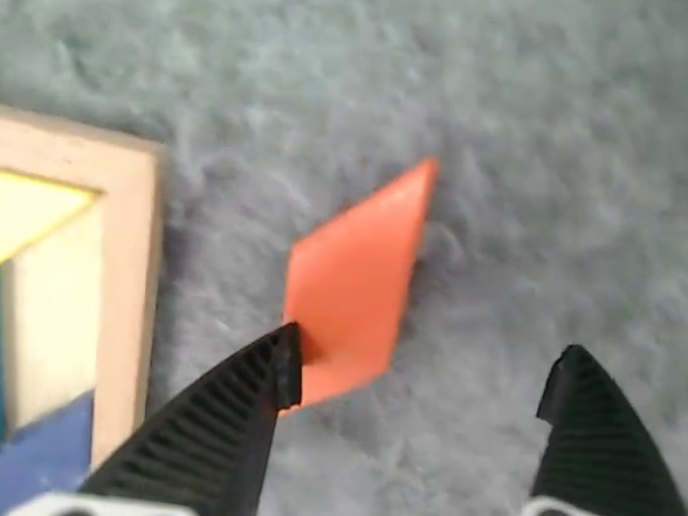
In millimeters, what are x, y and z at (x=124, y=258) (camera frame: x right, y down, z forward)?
(-46, 0, 111)

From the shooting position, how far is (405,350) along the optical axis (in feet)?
0.42

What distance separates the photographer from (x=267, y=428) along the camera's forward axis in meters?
0.10

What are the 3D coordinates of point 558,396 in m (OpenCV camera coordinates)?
(0.042, 0.027, 0.103)

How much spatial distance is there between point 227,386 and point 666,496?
0.246 ft

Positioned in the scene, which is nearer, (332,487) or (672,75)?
(672,75)

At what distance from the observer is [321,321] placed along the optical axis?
0.12 metres

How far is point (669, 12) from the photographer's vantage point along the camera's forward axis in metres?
0.10

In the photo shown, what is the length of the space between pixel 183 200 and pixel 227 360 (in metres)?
0.04

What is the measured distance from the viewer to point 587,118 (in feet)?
0.35

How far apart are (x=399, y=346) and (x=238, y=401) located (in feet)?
0.15

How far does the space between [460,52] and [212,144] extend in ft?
0.17

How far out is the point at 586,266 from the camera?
0.12 metres

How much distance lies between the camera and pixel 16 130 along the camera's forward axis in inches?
3.93

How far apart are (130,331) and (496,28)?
99mm

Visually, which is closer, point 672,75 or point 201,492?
point 201,492

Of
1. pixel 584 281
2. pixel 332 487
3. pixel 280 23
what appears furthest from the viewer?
pixel 332 487

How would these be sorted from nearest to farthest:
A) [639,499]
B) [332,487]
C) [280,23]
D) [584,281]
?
[639,499] → [280,23] → [584,281] → [332,487]

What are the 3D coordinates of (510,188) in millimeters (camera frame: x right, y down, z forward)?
(35, -15, 112)

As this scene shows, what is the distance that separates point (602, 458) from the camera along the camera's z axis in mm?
86

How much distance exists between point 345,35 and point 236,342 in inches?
2.90

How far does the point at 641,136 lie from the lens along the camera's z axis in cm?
10.8
